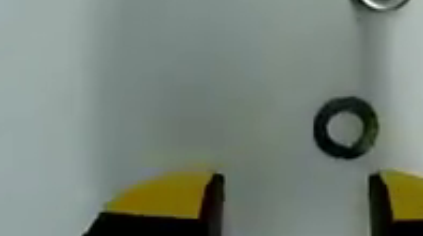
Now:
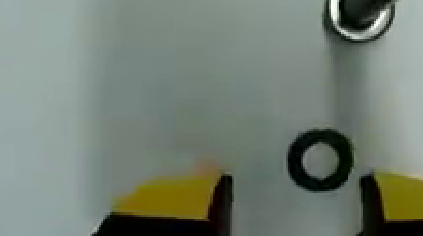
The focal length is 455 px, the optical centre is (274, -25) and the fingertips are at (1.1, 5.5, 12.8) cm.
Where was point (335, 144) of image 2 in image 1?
[359, 111]
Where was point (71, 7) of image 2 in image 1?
out of view
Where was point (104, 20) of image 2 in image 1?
[113, 2]
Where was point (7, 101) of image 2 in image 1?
[15, 88]
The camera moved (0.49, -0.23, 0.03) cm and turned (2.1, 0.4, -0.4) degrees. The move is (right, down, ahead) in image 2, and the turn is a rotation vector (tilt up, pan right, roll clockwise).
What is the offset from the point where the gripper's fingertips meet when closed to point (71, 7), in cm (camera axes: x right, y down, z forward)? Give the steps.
In image 1: out of view, so can't triangulate
Depth by eye ~ 14.1 cm
Right of the camera ~ -6.8 cm
Down from the camera ~ 1.1 cm
From the fingertips = (right, down, depth) - fingertips = (-6.8, 1.1, 14.1) - (1.1, 5.5, 12.8) = (-7.9, -4.4, 1.3) cm
Between the fingers? no
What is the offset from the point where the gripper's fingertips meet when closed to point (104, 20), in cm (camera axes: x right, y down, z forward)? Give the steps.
In image 1: (113, 2)
Lens distortion: too large to triangulate
Depth by eye ~ 14.0 cm
Right of the camera ~ -5.5 cm
Down from the camera ~ 1.5 cm
From the fingertips = (right, down, depth) - fingertips = (-5.5, 1.5, 14.0) - (1.1, 5.5, 12.8) = (-6.6, -4.0, 1.2) cm
Between the fingers? no
